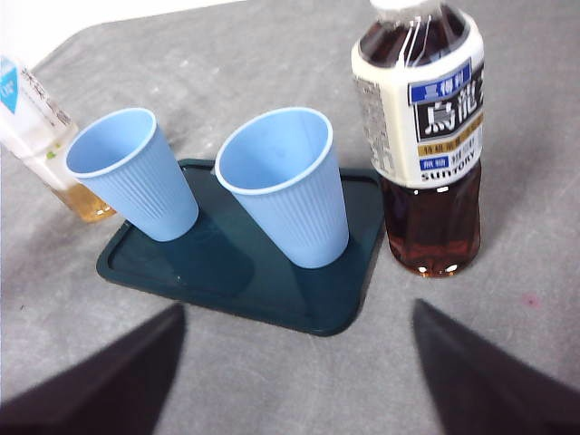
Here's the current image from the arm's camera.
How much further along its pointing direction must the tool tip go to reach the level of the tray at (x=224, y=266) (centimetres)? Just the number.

21.1

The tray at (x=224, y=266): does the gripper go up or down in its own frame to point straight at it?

down

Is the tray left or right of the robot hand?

left

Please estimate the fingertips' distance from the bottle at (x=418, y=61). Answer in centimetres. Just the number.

12.1

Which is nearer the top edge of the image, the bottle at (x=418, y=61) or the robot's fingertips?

the bottle at (x=418, y=61)

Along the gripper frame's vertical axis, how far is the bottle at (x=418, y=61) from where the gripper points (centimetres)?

7.1 up

